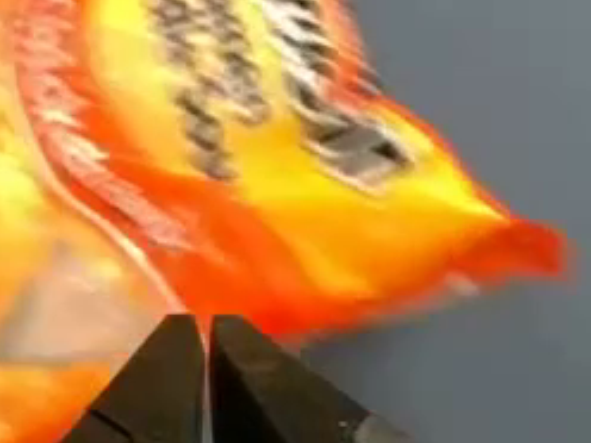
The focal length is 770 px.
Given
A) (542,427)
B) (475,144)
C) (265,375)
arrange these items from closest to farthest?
(265,375), (542,427), (475,144)

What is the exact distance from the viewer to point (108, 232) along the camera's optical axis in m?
0.13

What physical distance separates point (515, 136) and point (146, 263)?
0.291 ft

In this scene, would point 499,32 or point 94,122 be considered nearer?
point 94,122

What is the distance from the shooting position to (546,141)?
17.5 centimetres

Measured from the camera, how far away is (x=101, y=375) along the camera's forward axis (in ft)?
0.41

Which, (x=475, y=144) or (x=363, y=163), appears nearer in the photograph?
(x=363, y=163)

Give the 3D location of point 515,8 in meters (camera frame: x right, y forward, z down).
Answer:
(0.048, 0.187, -0.048)

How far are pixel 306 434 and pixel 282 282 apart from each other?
0.05 metres

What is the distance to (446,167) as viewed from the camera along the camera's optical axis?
131 mm

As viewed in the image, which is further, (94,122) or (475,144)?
(475,144)

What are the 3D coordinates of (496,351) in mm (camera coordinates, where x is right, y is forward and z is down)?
(38, 160, 25)

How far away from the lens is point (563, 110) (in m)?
0.18

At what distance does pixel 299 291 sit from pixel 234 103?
0.116 ft

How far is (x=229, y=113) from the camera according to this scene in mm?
136

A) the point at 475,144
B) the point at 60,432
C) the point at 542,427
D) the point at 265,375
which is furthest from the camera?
the point at 475,144

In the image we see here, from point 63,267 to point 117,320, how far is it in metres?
0.01

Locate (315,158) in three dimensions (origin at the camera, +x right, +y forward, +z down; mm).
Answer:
(3, 132, -10)

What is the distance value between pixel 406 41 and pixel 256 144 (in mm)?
67

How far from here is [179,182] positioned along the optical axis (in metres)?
0.13

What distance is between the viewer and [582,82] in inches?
7.06

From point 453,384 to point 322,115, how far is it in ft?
0.20

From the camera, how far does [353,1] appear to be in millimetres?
191
